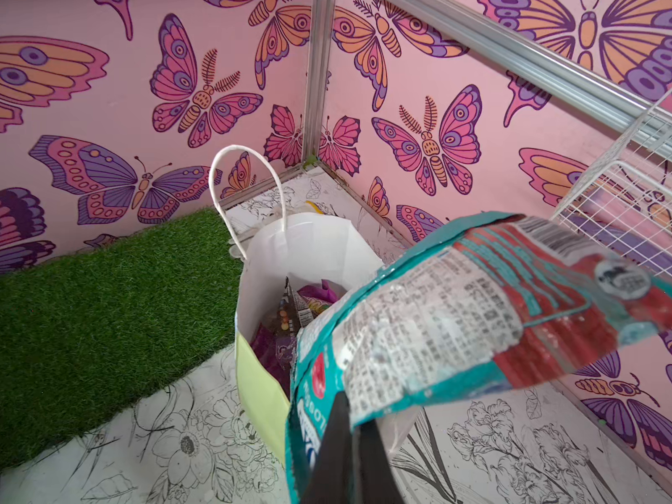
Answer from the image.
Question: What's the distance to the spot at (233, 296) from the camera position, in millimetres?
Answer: Close to 523 millimetres.

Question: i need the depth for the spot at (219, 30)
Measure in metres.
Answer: Around 0.464 metres.

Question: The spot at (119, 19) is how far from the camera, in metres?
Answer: I'd say 0.380 metres.

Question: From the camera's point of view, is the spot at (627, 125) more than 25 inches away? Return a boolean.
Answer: False

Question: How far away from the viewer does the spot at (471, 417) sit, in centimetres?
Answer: About 48.2 centimetres.

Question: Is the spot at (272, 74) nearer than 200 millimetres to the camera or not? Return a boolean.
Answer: False

